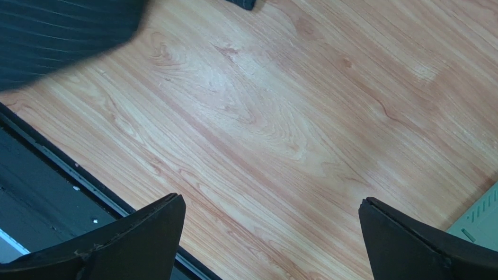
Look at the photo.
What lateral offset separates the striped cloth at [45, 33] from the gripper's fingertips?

left 8.8 inches

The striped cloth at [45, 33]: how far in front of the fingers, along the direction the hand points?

about 8.2 inches

